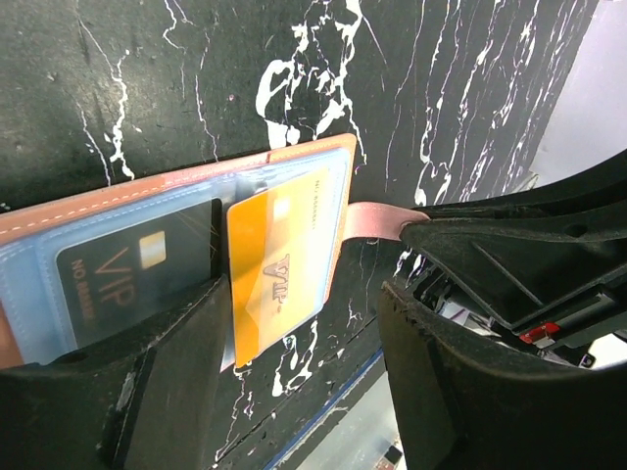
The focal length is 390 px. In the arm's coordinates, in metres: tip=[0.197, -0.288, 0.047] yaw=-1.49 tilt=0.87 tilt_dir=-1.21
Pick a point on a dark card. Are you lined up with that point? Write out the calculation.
Dark card: at (128, 279)
Where the gripper would land if it went straight down: (264, 262)
Gap right in the image ≈ -0.051 m
Gap up in the image ≈ 0.024 m (measured parallel to the ground, though from here the point appears below the landing spot)
Image right, in the arm's axes = (cos(yaw), sin(yaw)) = (cos(-1.49), sin(-1.49)) = (0.081, -0.997)
Image up, in the arm's axes = (-sin(yaw), cos(yaw)) = (0.997, 0.081)
Move = gap right × image right + gap up × image up = -0.051 × (0.081, -0.997) + 0.024 × (0.997, 0.081) = (0.020, 0.053) m
New position = tip + move = (0.197, -0.288) + (0.020, 0.053) = (0.217, -0.235) m
Length of the move = √(0.020² + 0.053²) = 0.057 m
Lined up (within 0.02 m)? 0.057 ≥ 0.02, so no
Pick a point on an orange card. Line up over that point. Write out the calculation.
Orange card: at (279, 265)
Where the gripper would land if it went straight down: (264, 262)
Gap right in the image ≈ 0.008 m
Gap up in the image ≈ -0.008 m
Image right, in the arm's axes = (cos(yaw), sin(yaw)) = (cos(-1.49), sin(-1.49)) = (0.081, -0.997)
Image up, in the arm's axes = (-sin(yaw), cos(yaw)) = (0.997, 0.081)
Move = gap right × image right + gap up × image up = 0.008 × (0.081, -0.997) + (-0.008) × (0.997, 0.081) = (-0.007, -0.009) m
New position = tip + move = (0.197, -0.288) + (-0.007, -0.009) = (0.190, -0.297) m
Length of the move = √((-0.007)² + (-0.009)²) = 0.011 m
Lined up already (within 0.02 m)? 0.011 < 0.02, so yes
